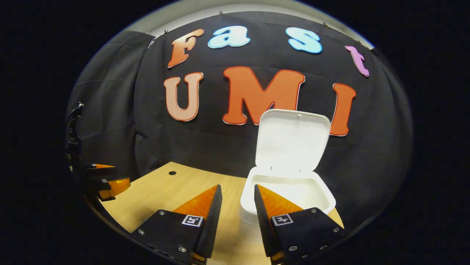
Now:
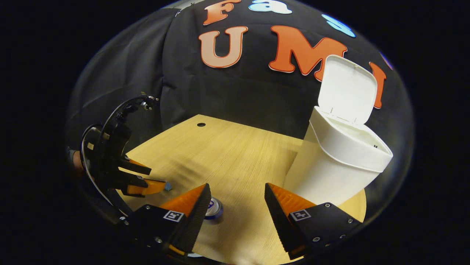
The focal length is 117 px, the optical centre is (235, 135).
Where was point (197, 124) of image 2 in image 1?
[169, 172]
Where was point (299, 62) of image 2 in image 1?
[250, 111]
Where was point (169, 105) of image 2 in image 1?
[144, 152]
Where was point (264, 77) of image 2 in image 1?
[221, 129]
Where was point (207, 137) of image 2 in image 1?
[178, 185]
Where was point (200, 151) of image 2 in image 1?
[170, 200]
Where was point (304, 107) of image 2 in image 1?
hidden
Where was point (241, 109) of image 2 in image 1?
[205, 158]
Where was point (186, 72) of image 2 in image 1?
[156, 122]
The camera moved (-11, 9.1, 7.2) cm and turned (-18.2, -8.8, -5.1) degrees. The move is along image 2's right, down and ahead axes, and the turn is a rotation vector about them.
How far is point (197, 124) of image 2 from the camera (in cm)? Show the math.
Match in image 1: (169, 172)
Lens distortion: too large to triangulate
Depth ~ 66.6 cm
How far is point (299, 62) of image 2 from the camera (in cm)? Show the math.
Match in image 1: (250, 111)
Lens distortion: too large to triangulate
Depth ~ 35.3 cm
